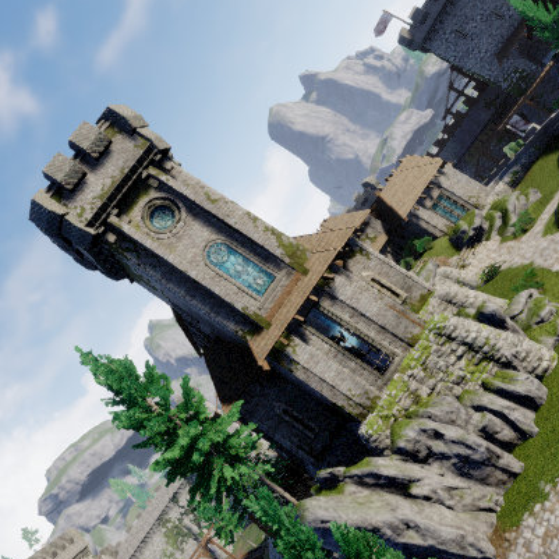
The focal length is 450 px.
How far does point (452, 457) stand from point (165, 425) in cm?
1217

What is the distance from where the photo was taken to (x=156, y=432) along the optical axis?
18.9 meters

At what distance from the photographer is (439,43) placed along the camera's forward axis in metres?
64.0

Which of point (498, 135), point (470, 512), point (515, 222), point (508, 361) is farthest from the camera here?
point (498, 135)

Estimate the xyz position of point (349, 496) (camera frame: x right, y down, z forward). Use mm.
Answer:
(2937, 9414, 18789)

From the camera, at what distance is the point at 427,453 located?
19136mm

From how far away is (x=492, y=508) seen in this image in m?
17.7

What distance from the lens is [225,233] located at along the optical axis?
2346 centimetres

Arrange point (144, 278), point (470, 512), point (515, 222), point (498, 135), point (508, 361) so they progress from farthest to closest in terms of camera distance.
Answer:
point (498, 135), point (515, 222), point (144, 278), point (508, 361), point (470, 512)

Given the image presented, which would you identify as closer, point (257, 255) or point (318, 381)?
point (318, 381)

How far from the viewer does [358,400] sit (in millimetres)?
21382

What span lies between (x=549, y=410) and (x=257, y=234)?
14856 millimetres

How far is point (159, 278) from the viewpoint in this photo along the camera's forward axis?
2259 centimetres

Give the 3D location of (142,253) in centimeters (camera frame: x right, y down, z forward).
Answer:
(-724, -133, 2290)

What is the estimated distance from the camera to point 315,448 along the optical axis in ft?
77.3

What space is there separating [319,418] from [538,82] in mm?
54330

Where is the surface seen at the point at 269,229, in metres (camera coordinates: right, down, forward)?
(-0.67, -2.51, 23.95)

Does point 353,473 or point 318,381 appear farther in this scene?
point 318,381

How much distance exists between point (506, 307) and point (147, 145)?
824 inches

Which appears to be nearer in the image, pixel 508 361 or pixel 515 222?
pixel 508 361

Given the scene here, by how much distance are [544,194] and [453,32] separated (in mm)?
32707

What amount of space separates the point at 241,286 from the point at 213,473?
916cm

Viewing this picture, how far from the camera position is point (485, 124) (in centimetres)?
6700
